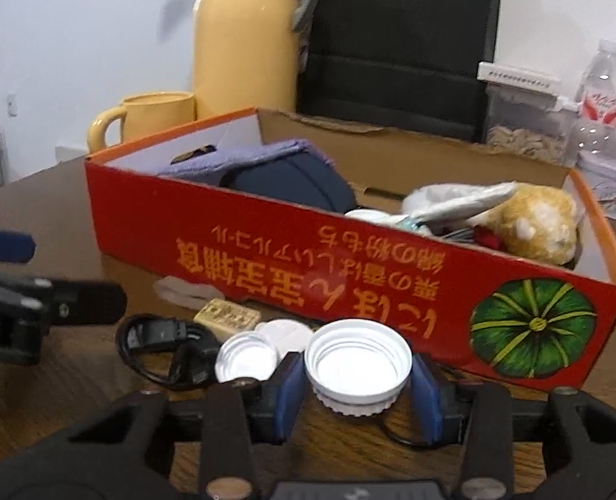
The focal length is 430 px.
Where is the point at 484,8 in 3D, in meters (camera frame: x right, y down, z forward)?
(0.207, -0.300, 0.437)

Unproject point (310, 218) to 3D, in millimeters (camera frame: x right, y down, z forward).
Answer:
(1, -15, 201)

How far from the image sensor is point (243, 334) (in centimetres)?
20.1

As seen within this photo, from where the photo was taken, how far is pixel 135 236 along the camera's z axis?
26.7 cm

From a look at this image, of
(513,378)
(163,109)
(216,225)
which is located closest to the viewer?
(513,378)

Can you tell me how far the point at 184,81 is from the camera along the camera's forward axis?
860 mm

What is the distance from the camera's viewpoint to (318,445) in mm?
166

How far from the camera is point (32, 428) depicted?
0.157m

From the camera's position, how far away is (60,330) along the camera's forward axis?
21.9 cm

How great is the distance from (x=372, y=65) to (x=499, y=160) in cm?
27.0

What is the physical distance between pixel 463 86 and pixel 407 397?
1.427ft

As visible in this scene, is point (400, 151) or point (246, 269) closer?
point (246, 269)

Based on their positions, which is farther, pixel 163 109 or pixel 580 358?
pixel 163 109

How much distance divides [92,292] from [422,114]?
0.484m

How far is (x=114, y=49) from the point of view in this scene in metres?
0.933

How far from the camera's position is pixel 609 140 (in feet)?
1.545

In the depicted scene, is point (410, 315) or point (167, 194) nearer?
point (410, 315)

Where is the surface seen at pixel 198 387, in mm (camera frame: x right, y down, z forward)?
(-52, 63, 189)

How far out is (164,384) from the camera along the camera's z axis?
0.613 ft

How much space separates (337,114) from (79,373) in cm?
50.7

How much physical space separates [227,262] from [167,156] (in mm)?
146

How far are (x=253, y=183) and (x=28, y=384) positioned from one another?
0.178m

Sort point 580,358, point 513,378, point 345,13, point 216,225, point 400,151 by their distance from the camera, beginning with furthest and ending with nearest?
point 345,13
point 400,151
point 216,225
point 513,378
point 580,358
